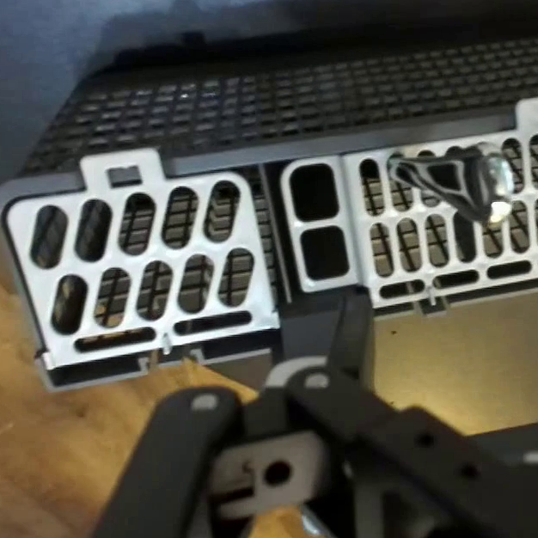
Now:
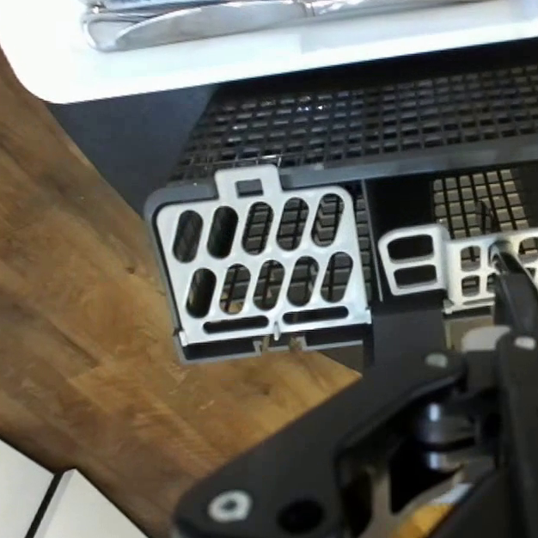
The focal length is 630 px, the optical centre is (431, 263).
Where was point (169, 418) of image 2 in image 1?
out of view
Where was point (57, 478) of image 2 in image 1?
out of view
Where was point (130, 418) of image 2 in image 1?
out of view
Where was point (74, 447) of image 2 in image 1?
out of view
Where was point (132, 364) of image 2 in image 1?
out of view
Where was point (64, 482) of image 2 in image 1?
out of view
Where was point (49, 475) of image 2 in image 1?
out of view
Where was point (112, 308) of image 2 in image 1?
out of view
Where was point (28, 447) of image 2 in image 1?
out of view
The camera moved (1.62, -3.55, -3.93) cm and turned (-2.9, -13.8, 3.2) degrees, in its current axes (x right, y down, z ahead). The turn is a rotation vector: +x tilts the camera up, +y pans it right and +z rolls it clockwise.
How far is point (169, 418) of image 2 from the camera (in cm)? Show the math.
Same point in image 1: out of view, so can't triangulate
Depth ≈ 169.7 cm
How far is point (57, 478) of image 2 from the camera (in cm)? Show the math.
Same point in image 1: out of view, so can't triangulate
Depth ≈ 180.2 cm
